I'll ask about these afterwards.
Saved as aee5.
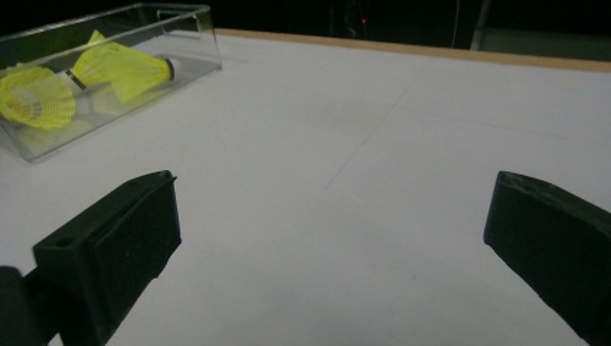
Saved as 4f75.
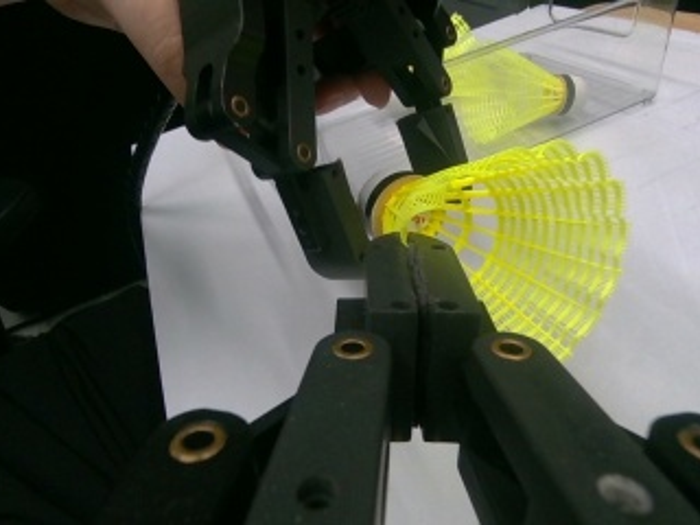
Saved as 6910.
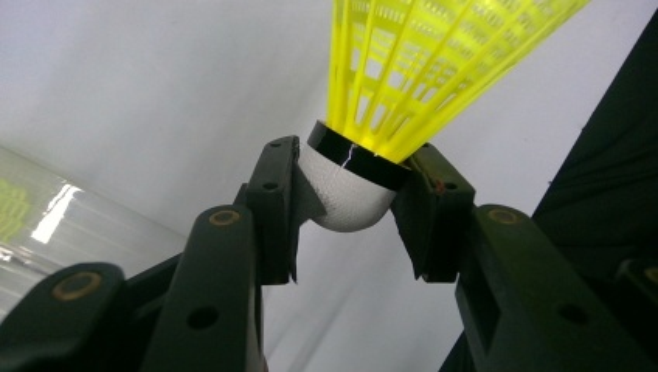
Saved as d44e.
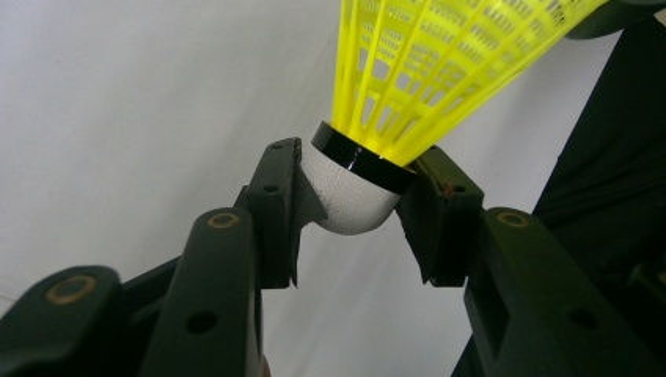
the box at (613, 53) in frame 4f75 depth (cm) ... 29.6
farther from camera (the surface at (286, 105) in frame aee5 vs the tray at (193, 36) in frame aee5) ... tray at (193, 36) in frame aee5
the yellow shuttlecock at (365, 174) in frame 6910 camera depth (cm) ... 9.2
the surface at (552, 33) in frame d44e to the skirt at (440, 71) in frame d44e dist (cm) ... 2.6
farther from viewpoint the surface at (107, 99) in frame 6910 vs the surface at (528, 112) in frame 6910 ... surface at (528, 112) in frame 6910
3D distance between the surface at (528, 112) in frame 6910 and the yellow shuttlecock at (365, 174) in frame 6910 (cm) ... 14.9
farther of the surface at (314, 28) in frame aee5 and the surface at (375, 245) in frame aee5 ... surface at (314, 28) in frame aee5
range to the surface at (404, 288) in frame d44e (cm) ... 16.6
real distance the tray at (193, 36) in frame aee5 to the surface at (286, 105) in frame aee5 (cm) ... 16.1
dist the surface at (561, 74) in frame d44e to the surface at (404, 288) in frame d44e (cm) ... 13.6
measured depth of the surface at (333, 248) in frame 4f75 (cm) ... 14.6
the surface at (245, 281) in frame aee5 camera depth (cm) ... 16.6
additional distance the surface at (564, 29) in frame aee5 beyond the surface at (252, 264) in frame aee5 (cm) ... 106.5
